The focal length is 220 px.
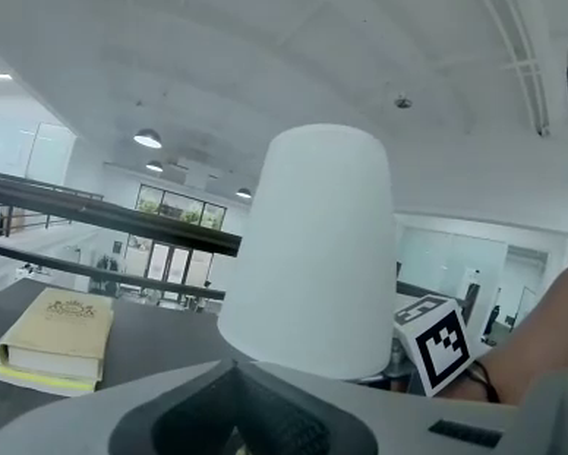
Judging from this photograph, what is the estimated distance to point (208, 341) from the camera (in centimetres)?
50.7

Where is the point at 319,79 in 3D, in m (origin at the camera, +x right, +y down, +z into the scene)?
(0.662, -2.403, 3.397)

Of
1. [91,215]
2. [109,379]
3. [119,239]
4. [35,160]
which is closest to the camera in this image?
[109,379]

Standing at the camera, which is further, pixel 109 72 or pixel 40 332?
pixel 109 72

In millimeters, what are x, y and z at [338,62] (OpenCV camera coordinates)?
(889, -2410, 2960)

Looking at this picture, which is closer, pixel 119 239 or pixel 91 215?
pixel 91 215

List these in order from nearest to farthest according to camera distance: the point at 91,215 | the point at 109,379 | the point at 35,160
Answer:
the point at 109,379 < the point at 91,215 < the point at 35,160

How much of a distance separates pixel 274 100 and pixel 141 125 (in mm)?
3541

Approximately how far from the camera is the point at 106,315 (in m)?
0.317

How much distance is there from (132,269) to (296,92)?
7311 mm

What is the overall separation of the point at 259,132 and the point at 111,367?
5.502 m

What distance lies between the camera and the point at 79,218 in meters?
0.505

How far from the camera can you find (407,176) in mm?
4452

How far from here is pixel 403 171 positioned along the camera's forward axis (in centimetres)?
453.0

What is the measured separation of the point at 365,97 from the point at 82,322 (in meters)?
4.450

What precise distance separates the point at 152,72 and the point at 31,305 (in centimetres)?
465.5

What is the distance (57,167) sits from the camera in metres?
3.276

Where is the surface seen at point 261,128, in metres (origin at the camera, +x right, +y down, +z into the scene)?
(-0.458, -2.313, 4.978)

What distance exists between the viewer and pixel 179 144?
584.4cm

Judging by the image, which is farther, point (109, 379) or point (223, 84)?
point (223, 84)

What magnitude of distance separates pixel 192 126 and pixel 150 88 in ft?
4.745

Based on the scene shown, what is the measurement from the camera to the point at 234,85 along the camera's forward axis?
146.52 inches

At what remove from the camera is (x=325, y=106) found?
4.039m
